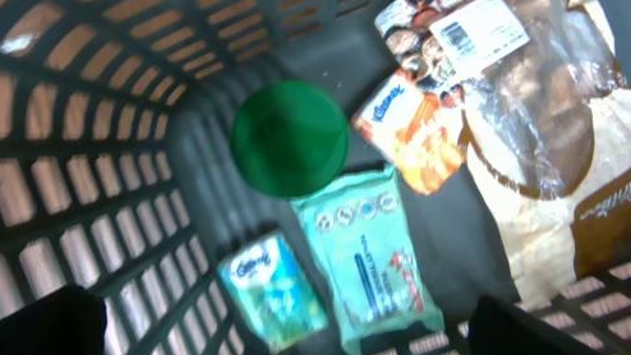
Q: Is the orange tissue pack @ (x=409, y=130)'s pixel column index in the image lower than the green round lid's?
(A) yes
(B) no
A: B
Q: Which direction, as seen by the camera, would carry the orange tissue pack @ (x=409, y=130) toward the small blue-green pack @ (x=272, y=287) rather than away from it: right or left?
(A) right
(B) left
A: B
